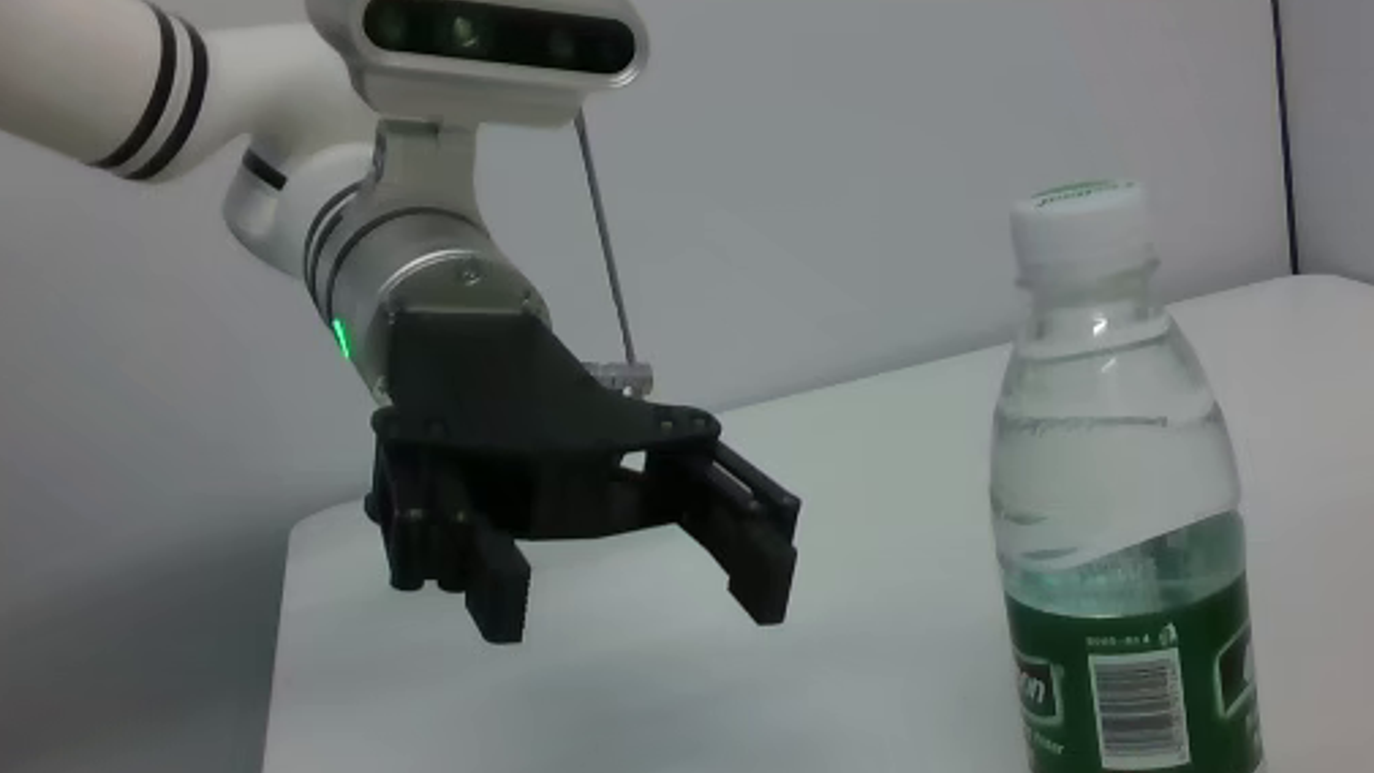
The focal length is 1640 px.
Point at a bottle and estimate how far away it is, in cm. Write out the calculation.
Position in the image: (1133, 646)
Opposite edges: (996, 551), (1243, 528)
Size in the image = sqrt((1243 - 996)^2 + (551 - 528)^2) = 248 px
Actual size ≈ 5.9 cm
Distance from the camera = focal length * actual size / size in the image = 1640 * 5.9 / 248 = 39.0 cm
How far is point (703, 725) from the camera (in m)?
0.567
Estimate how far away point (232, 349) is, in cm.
85.1
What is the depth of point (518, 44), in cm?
44.2
